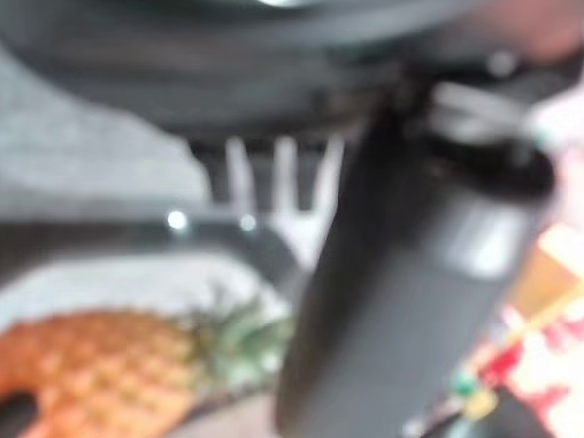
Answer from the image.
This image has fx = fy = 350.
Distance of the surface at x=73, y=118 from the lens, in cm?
From where the picture was taken, the surface at x=73, y=118 is about 19.7 centimeters away.
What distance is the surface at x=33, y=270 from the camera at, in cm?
The z-distance from the camera to the surface at x=33, y=270 is 22.3 centimeters.
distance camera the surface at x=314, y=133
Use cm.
The range from the camera to the surface at x=314, y=133 is 7.8 centimeters.
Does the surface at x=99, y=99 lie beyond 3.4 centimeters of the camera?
yes
